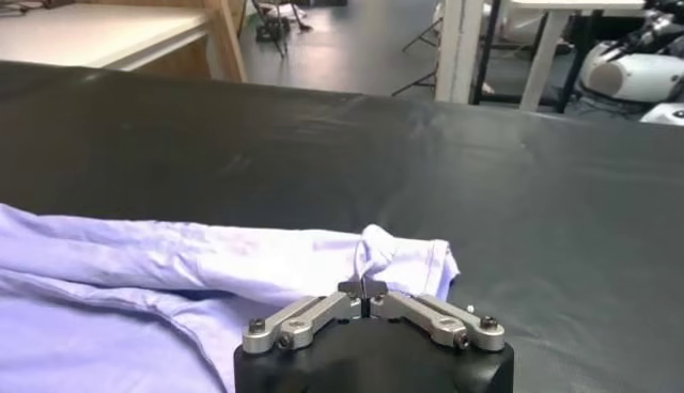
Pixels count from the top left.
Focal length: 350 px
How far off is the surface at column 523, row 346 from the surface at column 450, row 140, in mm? Roughly 300 millimeters.
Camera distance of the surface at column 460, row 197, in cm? Roughly 39.8 centimeters.
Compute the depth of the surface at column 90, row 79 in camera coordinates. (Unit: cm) Roughly 72.7 centimeters.
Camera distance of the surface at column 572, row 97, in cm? Roughly 223.6 centimeters.
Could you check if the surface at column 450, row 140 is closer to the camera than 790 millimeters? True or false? True.
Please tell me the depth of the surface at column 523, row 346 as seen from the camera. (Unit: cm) Roughly 26.3 centimeters.
